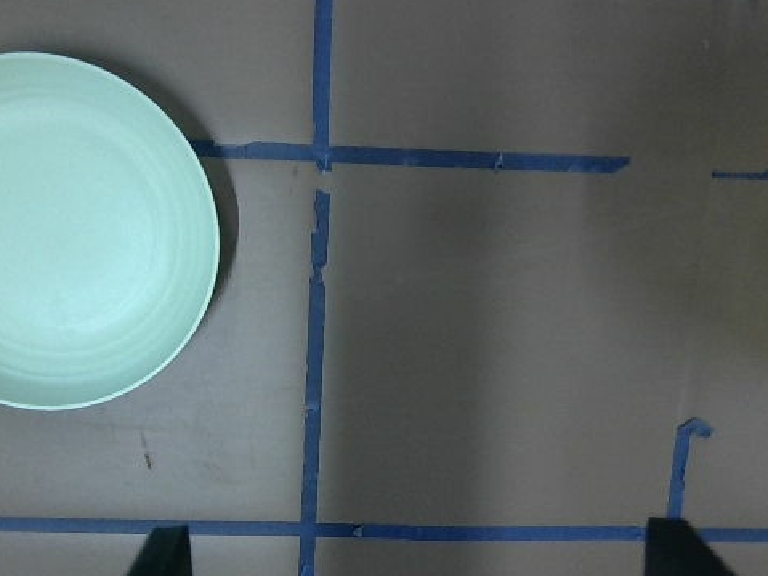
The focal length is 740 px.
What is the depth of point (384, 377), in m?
0.471
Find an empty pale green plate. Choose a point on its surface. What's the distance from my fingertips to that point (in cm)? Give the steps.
Where the fingertips would meet: at (413, 544), depth ≈ 16.0 cm
Empty pale green plate: at (39, 230), depth ≈ 44.1 cm
Ahead = object depth - fingertip depth = 44.1 - 16.0 = 28.1 cm
Right of the fingertips ≈ -20.0 cm
Down from the fingertips ≈ -8.5 cm
Straight-line distance = sqrt(ahead^2 + right^2 + down^2) = sqrt(28.1^2 + (-20.0)^2 + (-8.5)^2) = 35.5 cm
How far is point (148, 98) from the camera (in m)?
0.406
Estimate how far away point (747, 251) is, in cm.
46.4
